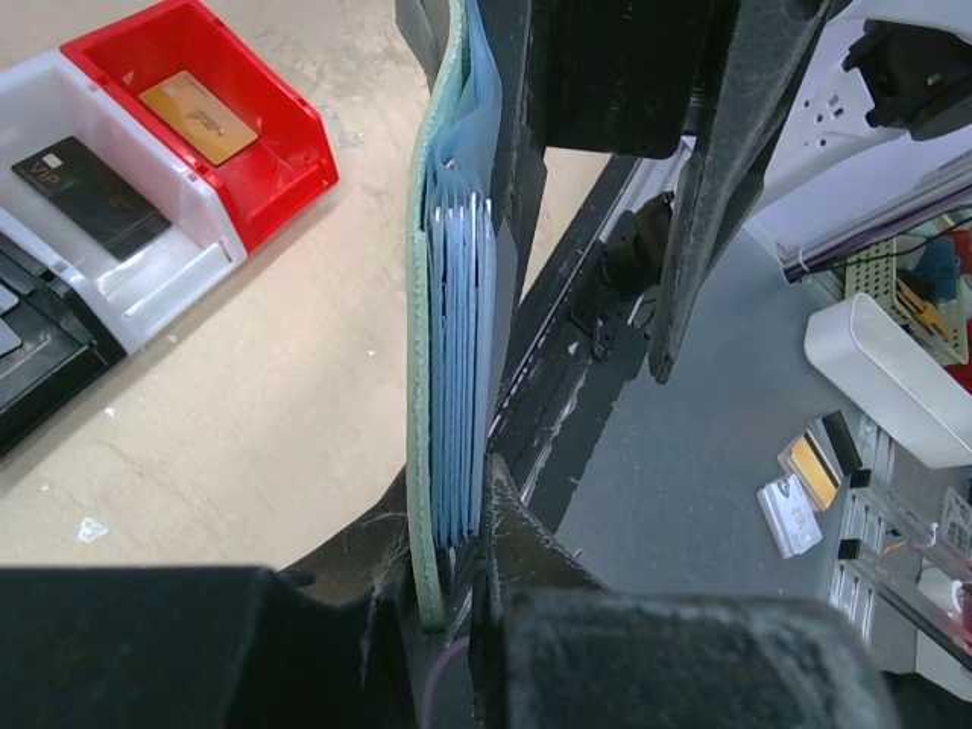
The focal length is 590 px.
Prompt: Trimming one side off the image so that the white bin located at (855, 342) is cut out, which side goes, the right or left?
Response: right

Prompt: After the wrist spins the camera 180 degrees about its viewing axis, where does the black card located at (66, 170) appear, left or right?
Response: right

